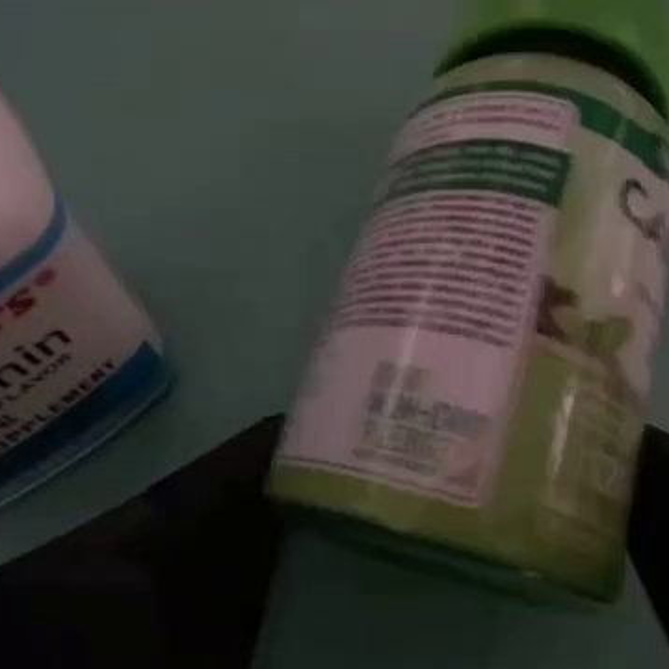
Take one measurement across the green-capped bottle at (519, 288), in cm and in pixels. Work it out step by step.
Physical size ≈ 4.2 cm
Edges: (349, 263), (662, 309)
Apparent size = √((662 - 349)² + (309 - 263)²) = 316 px
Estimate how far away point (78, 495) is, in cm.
10.3
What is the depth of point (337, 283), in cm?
12.1
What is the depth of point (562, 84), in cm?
7.9
